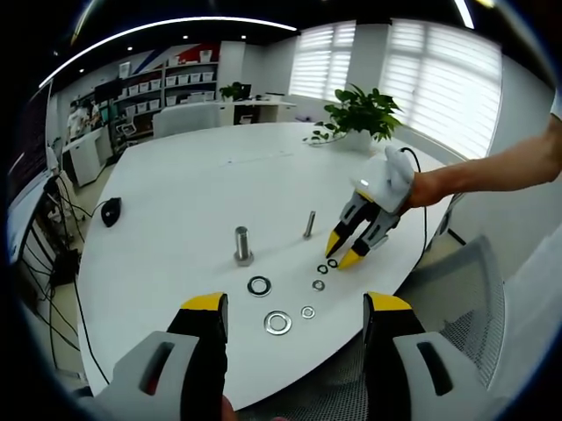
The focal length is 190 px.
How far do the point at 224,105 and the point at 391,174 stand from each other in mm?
2787

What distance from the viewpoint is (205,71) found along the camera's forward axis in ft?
10.15

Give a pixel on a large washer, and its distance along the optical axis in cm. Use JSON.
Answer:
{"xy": [277, 322], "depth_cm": 22.0}

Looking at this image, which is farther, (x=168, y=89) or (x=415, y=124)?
(x=168, y=89)

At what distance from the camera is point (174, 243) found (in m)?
0.30

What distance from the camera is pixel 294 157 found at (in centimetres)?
68.7

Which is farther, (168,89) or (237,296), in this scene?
(168,89)

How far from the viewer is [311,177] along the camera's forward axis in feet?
1.85

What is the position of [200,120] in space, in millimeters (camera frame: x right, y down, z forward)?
(-549, -582, 951)

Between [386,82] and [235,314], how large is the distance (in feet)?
10.01

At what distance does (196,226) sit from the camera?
342 millimetres

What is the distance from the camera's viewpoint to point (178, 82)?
2.87 m

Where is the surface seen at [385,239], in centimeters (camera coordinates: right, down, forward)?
(14.6, 3.7, 25.5)

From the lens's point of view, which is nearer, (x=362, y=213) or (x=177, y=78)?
(x=362, y=213)

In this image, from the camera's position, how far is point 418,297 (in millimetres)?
287

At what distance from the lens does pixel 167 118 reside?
0.82 meters

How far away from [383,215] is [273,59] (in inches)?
208.67

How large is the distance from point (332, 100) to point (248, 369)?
12.031 feet
